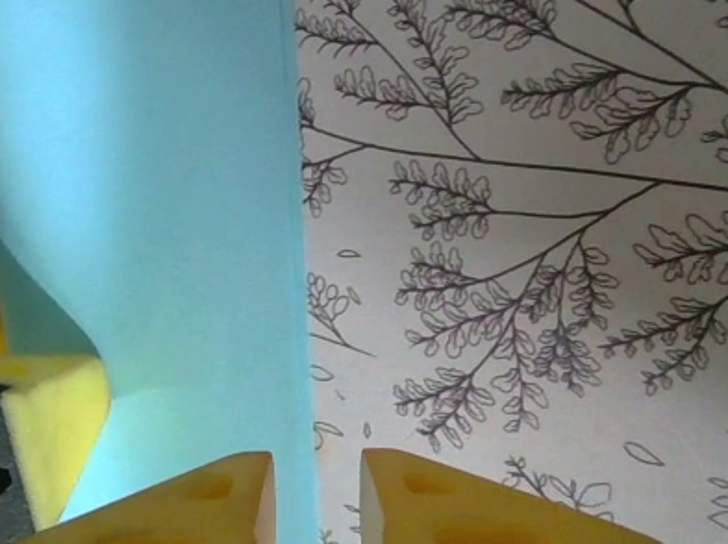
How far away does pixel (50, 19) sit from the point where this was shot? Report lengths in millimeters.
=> About 155 millimetres.
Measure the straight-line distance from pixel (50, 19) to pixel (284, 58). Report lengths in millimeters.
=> Roughly 64 millimetres.
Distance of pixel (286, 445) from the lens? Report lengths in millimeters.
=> Depth: 158 millimetres.
